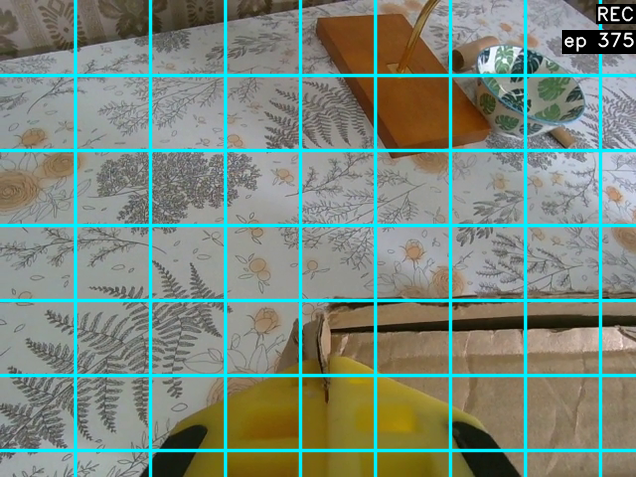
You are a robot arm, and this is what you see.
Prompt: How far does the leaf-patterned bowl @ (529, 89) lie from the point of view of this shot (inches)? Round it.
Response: About 18 inches.

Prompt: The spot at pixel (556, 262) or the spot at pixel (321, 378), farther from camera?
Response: The spot at pixel (556, 262).

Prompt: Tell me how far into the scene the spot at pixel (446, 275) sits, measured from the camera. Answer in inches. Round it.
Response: About 13 inches.

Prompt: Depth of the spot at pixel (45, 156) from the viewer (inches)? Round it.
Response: About 12 inches.

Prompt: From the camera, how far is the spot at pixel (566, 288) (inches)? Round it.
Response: About 13 inches.

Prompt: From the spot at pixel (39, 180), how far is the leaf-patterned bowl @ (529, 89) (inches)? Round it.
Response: About 20 inches.

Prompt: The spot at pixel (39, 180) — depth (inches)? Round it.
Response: About 12 inches.

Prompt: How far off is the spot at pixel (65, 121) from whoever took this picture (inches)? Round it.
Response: About 13 inches.

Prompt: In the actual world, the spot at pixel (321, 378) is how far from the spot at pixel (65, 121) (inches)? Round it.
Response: About 14 inches.

